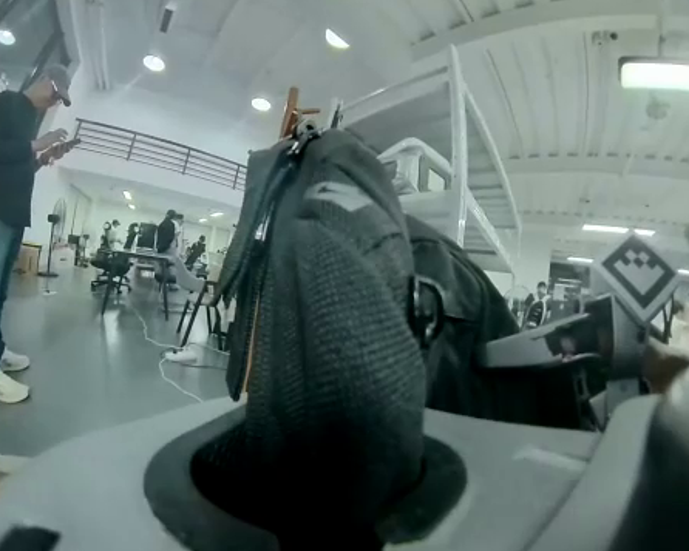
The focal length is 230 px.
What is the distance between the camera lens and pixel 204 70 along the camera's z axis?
143.57 inches

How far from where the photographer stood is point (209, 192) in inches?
191.63

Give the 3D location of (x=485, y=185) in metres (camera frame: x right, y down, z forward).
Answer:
(0.925, -0.569, 1.389)

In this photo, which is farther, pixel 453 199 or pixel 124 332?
pixel 124 332

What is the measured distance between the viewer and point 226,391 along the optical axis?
1.310m

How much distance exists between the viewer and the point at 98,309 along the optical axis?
179.2 cm

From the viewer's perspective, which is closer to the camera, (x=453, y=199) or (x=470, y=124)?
(x=453, y=199)

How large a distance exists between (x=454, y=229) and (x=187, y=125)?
637.6 cm

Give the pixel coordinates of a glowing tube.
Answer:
(672, 73)

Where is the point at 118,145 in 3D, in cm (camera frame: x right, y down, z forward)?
(-492.1, -302.3, 332.5)

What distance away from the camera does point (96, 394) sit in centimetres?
78.1

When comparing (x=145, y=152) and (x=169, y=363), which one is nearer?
(x=169, y=363)

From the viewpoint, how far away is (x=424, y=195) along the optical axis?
0.726 m

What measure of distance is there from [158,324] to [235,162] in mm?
4767

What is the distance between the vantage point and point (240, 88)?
438.7 centimetres

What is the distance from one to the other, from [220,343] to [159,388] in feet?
2.772

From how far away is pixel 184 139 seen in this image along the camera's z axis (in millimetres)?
4282

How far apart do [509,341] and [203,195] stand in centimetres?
609.2
